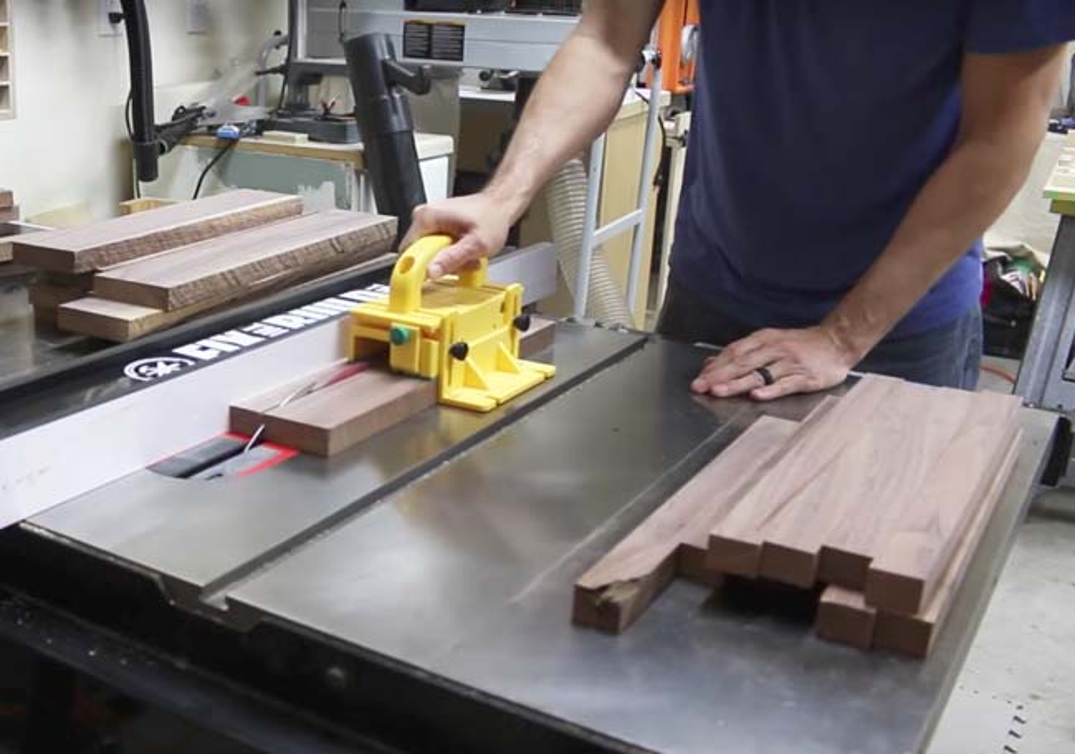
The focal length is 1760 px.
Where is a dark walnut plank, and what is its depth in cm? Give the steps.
Pixel: (248, 260)
Edges: (96, 293), (394, 227)
Span in pixels = sqrt((394 - 96)^2 + (293 - 227)^2) = 305 px
Real span: about 33.8 cm
Distance from the camera = focal length * real span / span in pixels = 1760 * 33.8 / 305 = 195.0 cm
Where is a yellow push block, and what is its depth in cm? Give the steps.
Pixel: (450, 331)
Edges: (361, 305), (539, 382)
Span in pixels = sqrt((539 - 361)^2 + (382 - 305)^2) = 194 px
Real span: about 20.4 cm
Distance from the camera = focal length * real span / span in pixels = 1760 * 20.4 / 194 = 185.1 cm
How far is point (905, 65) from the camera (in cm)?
201.0
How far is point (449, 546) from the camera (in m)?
1.56
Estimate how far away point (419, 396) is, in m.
1.80
